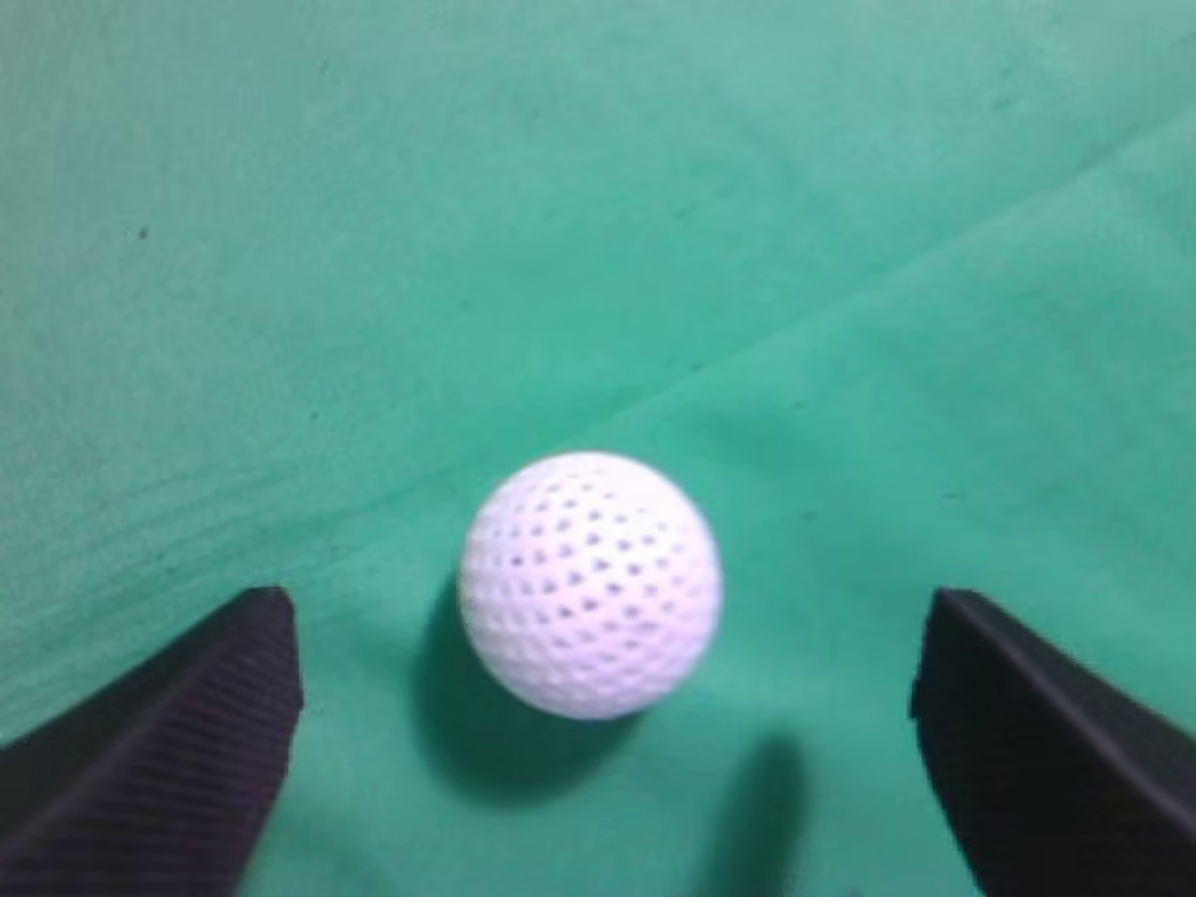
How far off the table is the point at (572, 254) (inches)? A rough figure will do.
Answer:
0 inches
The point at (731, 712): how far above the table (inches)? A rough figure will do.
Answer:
0 inches
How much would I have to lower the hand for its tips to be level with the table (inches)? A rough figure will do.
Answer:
2 inches
